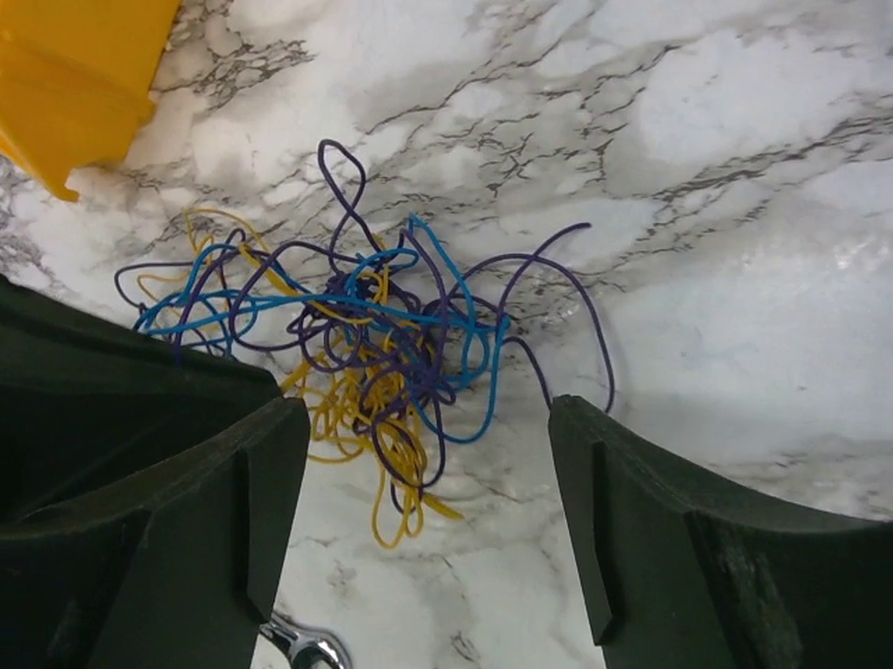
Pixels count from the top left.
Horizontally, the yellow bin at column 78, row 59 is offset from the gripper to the left.
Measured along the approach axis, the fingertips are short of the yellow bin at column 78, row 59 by sixteen centimetres.
